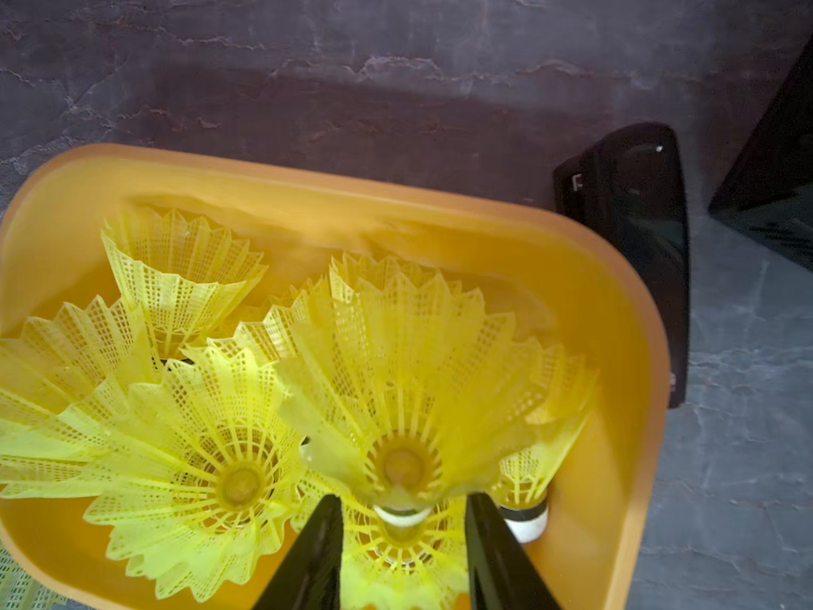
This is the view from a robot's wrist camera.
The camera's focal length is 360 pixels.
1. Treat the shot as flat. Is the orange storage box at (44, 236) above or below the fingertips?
The orange storage box at (44, 236) appears above the fingertips in the shot.
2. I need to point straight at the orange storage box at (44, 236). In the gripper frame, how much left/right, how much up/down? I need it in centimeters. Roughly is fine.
Go 14 centimeters to the left and 5 centimeters up.
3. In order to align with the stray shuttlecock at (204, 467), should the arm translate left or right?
Going by the photo, left.
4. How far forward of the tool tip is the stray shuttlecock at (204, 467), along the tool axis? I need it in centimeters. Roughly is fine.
Roughly 3 centimeters ahead of the tips.
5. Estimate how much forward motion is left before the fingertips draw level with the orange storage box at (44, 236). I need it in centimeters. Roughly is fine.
That'd be 8 centimeters.
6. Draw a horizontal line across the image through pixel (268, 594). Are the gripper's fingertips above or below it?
In the image, the gripper's fingertips are above pixel (268, 594).
